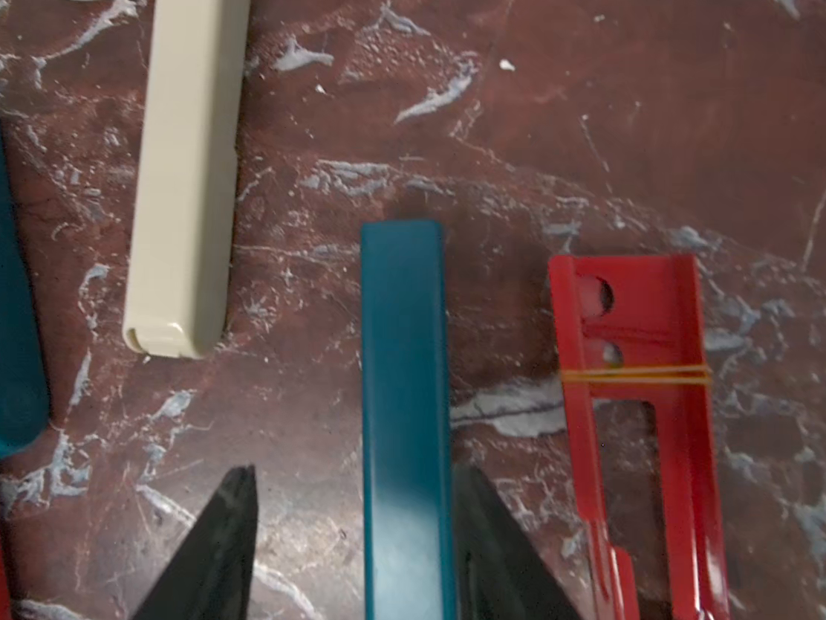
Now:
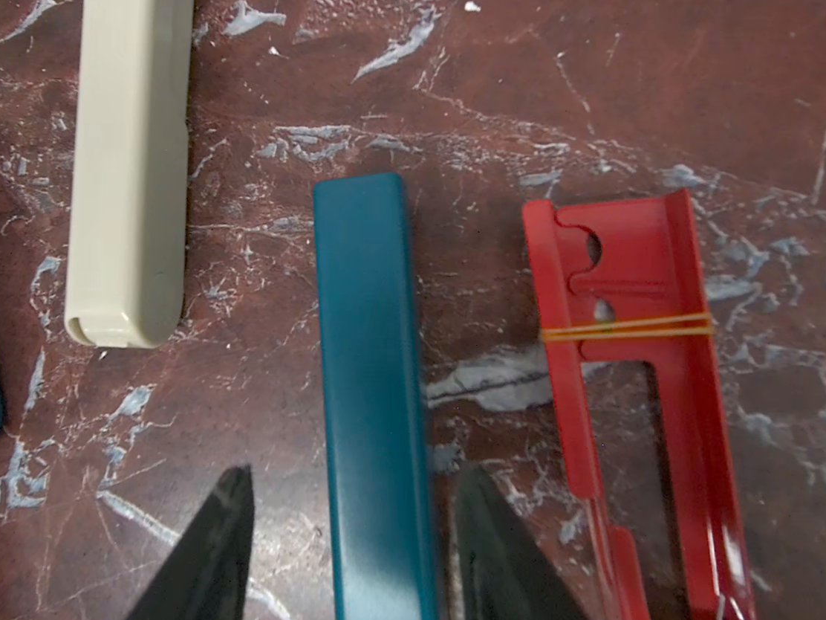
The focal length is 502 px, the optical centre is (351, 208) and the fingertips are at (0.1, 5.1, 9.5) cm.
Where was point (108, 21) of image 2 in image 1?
[175, 56]
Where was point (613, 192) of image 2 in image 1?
[626, 247]
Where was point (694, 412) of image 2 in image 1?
[687, 449]
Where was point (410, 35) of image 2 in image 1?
[448, 86]
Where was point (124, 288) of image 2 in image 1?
[181, 305]
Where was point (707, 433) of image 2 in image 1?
[697, 468]
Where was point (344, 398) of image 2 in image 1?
[381, 417]
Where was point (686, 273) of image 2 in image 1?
[688, 329]
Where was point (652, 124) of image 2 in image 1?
[664, 187]
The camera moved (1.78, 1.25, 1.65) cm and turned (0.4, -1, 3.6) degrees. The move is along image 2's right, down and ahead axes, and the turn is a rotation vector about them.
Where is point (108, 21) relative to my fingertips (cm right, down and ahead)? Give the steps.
In image 1: (175, 56)
Lens distortion: small
Without the rotation = (175, 56) rotated by (-0.4, 1, -3.6) degrees = (176, 72)
Parallax in x = 176 − 108 = 68 px
Pixels from centre = 176 − 351 = -175 px
Depth = (focal length × move right − pixels from centre × move ahead) ÷ parallax = (502 × 1.78 − (-175) × 1.65) ÷ 68 = (893.56 − (-288.75)) ÷ 68 = 1182.31 ÷ 68 = 17.4 cm
Right of the camera ≈ -8.5 cm
Down from the camera ≈ -6.1 cm
From the fingertips = (right, down, depth) − fingertips = (-8.5, -6.1, 17.4) − (0.1, 5.1, 9.5) = (-8.6, -11.2, 7.9) cm
Between the fingers? no
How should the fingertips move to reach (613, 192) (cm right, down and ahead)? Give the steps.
In image 1: (626, 247)
Lens distortion: small, but non-square pixels can throw off triangulation
Estimated depth ≈ 15.9 cm
Right of the camera = (x − centre x) × depth ÷ focal length = (613 − 351) × 15.9 ÷ 502 = 8.3 cm
Down from the camera = (y − centre y) × depth ÷ focal length = (192 − 208) × 15.9 ÷ 502 = -0.5 cm
From the fingertips = (right, down, depth) − fingertips = (8.3, -0.5, 15.9) − (0.1, 5.1, 9.5) = (8.2, -5.6, 6.4) cm
Between the fingers? no
